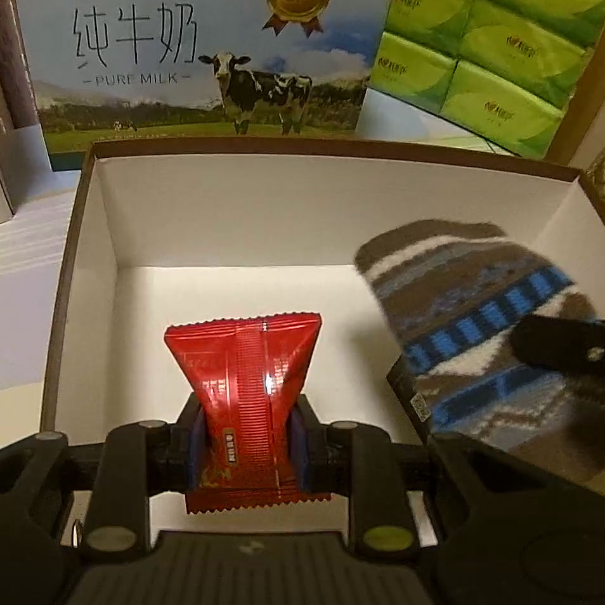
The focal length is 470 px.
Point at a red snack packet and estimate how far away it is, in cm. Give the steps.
Pixel: (244, 368)
Opposite edges: (241, 319), (261, 505)
Size in pixels = √((261 - 241)² + (505 - 319)²) = 187 px
Actual size ≈ 5.6 cm
Distance = focal length · actual size / size in pixels = 470 · 5.6 / 187 = 14.1 cm
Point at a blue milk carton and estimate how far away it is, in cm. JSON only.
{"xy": [201, 18], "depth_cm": 29.3}
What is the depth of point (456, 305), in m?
0.18
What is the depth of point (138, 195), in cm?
27.7
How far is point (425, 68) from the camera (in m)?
0.45
